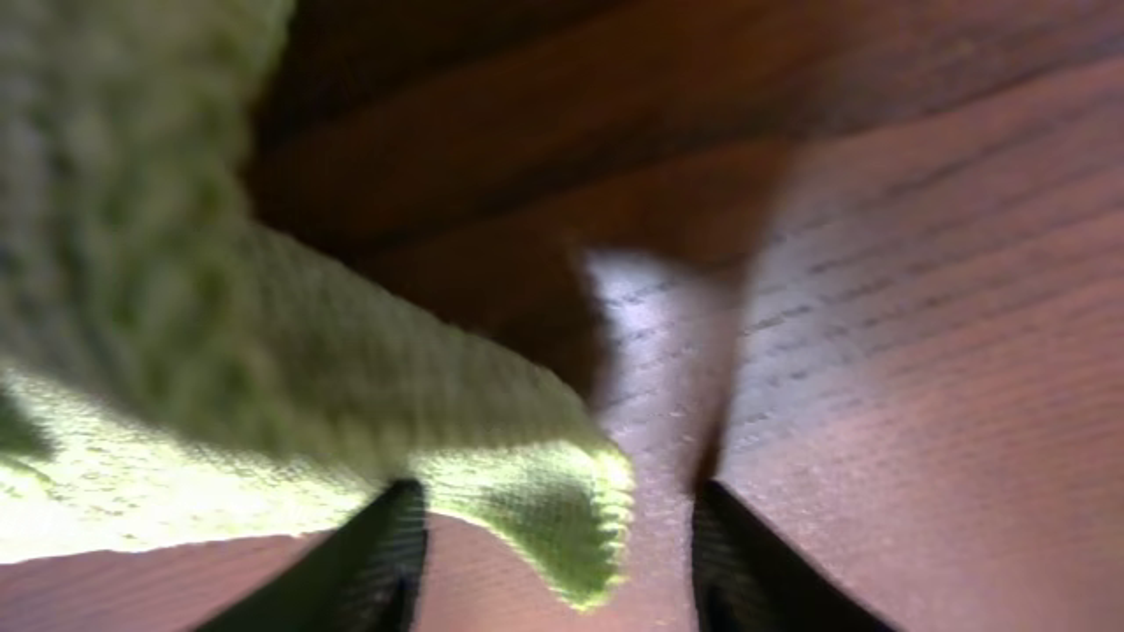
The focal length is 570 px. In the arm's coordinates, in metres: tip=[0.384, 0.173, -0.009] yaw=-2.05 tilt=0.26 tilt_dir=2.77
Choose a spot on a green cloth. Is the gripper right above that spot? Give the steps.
Green cloth: at (232, 387)
Going straight down, the gripper lands at: (555, 522)
Gap right in the picture ≈ -0.039 m
Gap up in the picture ≈ 0.037 m
Picture right, in the arm's axes = (cos(yaw), sin(yaw)) = (cos(-2.05), sin(-2.05)) = (-0.461, -0.887)
Picture up, in the arm's axes = (-sin(yaw), cos(yaw)) = (0.887, -0.461)
Move = gap right × picture right + gap up × picture up = -0.039 × (-0.461, -0.887) + 0.037 × (0.887, -0.461) = (0.051, 0.018) m
New position = tip + move = (0.384, 0.173) + (0.051, 0.018) = (0.435, 0.191) m
Distance to move = √(0.051² + 0.018²) = 0.054 m
Lined up (within 0.02 m)? 0.054 ≥ 0.02, so no
